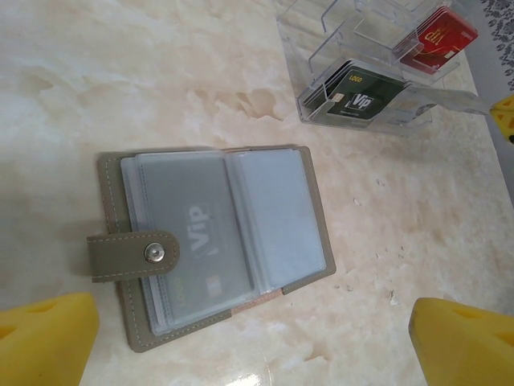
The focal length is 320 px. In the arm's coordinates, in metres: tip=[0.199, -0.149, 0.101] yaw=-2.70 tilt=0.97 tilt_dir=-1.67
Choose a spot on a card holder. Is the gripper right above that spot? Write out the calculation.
Card holder: pixel (242, 211)
Where the gripper would land: (152, 307)
Error right in the picture ~ 0.051 m
Error up in the picture ~ 0.059 m
Picture right, in the arm's axes = (cos(yaw), sin(yaw)) = (cos(-2.70), sin(-2.70)) = (-0.904, -0.427)
Picture up, in the arm's axes = (-sin(yaw), cos(yaw)) = (0.427, -0.904)
Move = error right * picture right + error up * picture up = 0.051 * (-0.904, -0.427) + 0.059 * (0.427, -0.904) = (-0.021, -0.075) m
Target = tip + move = (0.199, -0.149) + (-0.021, -0.075) = (0.178, -0.224) m
Length of the move = sqrt((-0.021)**2 + (-0.075)**2) = 0.078 m
Lined up (within 0.02 m)? 0.078 >= 0.02, so no
